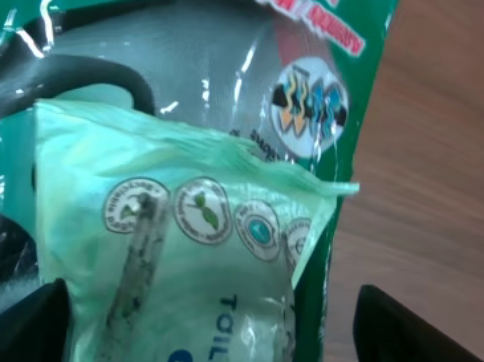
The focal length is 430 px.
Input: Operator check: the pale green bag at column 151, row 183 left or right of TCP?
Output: With respect to the fingers, the pale green bag at column 151, row 183 is located on the left.
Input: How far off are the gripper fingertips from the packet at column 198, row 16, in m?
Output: The packet at column 198, row 16 sits 0.076m from the gripper's fingertips.
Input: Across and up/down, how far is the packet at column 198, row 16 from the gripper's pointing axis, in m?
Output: Aligning the claw with the packet at column 198, row 16 in the gripper frame takes 0.004m left and 0.054m up.
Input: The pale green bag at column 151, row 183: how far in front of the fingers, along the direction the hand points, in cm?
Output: Measured along the approach axis, the fingertips are short of the pale green bag at column 151, row 183 by 1.6cm.
